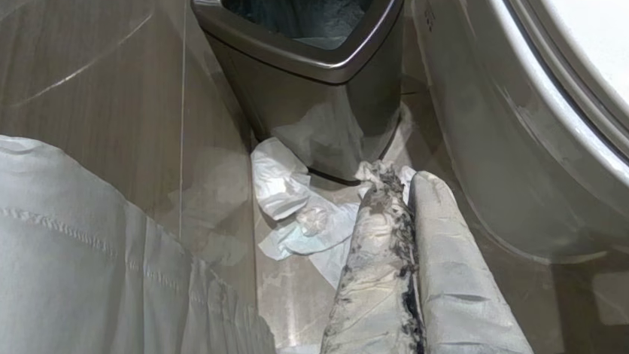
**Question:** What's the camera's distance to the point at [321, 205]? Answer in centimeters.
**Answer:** 78.7 centimeters, roughly.

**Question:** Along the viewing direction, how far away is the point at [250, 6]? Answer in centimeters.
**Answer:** 64.6 centimeters from the camera.

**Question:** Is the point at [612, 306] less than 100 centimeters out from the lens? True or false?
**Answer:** True.

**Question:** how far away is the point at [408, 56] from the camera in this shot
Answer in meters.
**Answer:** The camera is 0.908 meters from the point at [408, 56].

